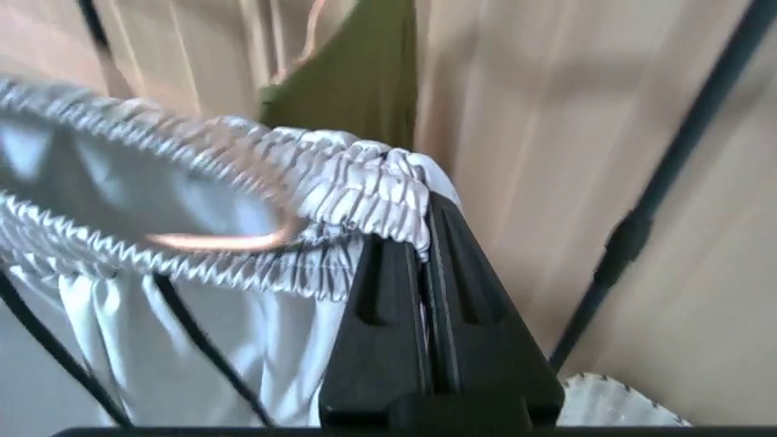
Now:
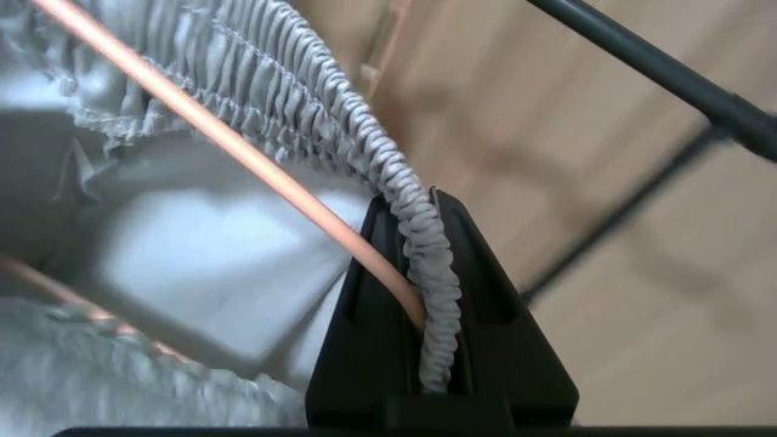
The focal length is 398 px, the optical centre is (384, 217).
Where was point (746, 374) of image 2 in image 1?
out of view
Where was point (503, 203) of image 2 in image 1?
[586, 130]
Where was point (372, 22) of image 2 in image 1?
out of view
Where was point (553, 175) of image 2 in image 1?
[635, 73]
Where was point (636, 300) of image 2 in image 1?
out of view
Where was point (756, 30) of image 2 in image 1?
out of view
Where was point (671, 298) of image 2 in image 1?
out of view
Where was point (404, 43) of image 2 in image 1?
out of view
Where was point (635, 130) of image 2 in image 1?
out of view
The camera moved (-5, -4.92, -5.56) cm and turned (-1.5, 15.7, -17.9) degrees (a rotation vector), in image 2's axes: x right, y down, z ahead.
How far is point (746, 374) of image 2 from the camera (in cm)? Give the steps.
In image 1: out of view, so can't triangulate
Depth by eye: about 83.5 cm
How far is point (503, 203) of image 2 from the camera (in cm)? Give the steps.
In image 1: (586, 130)
Lens distortion: small
Corrected for the turn = (586, 130) rotated by (1.5, -15.7, 17.9) degrees = (481, 172)
Shift in y = 172 - 203 = -31 px
Pixels from centre = 172 - 217 = -45 px
Depth = (focal length * move down - pixels from centre * move ahead) / shift = (398 * (-4.92) - (-45) * (-5.56)) / (-31) = (-1958.16 - 250.2) / (-31) = -2208.36 / (-31) = 71.2 cm
